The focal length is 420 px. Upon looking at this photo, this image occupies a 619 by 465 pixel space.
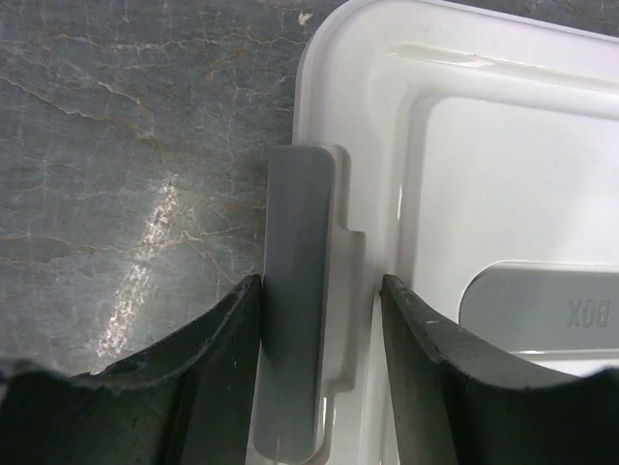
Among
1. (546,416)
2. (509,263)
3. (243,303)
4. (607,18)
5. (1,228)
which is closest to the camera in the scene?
(546,416)

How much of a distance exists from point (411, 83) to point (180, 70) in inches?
7.05

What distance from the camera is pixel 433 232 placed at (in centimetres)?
14.7

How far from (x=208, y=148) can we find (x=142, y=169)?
0.139ft

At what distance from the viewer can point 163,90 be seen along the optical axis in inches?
10.42

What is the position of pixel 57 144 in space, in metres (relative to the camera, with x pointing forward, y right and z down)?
(0.256, -0.150, -0.052)

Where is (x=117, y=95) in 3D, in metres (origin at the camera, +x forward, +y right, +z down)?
(0.260, -0.117, -0.084)

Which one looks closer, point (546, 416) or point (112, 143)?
point (546, 416)

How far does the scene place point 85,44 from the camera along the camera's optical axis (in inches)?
10.00

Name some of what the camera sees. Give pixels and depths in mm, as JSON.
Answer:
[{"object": "white lid", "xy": [542, 184], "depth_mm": 156}]

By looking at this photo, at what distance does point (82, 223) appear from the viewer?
0.861 feet

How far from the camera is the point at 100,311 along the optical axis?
26.9 centimetres

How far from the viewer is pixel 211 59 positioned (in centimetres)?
26.8

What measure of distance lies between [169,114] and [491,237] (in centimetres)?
20.7

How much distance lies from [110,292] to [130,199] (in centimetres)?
6.0

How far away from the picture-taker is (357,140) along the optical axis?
13.4cm

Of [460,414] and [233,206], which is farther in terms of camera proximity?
[233,206]

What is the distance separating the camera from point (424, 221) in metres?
0.14
